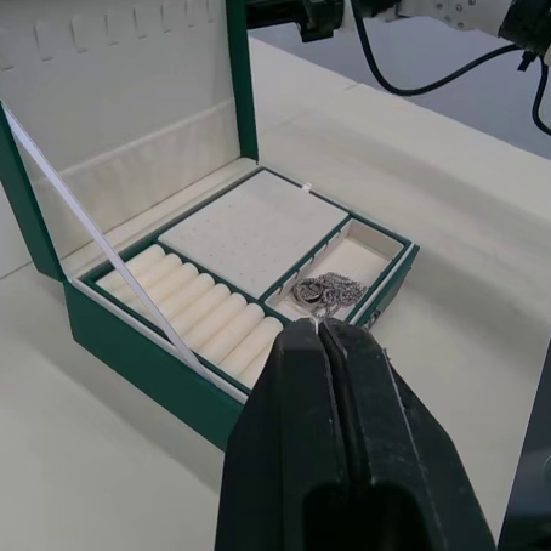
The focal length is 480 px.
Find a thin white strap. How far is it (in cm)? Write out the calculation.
Pixel: (23, 136)
Edges: (5, 113), (204, 377)
Size in the image = √((204 − 5)² + (377 − 113)²) = 331 px
Real size ≈ 17.4 cm
Distance from the camera = focal length × real size / size in the image = 480 × 17.4 / 331 = 25.2 cm
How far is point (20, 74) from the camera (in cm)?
25.7
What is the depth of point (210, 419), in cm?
29.0
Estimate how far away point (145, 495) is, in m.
0.276
